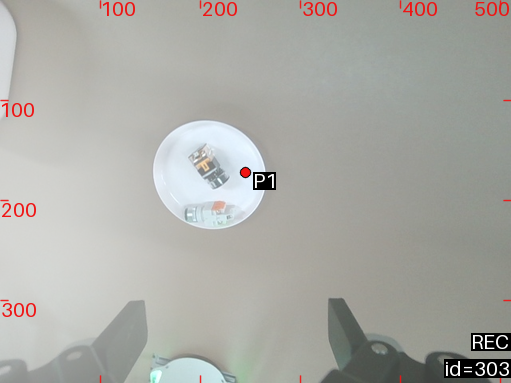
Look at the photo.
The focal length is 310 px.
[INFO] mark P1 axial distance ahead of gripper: 351 mm.
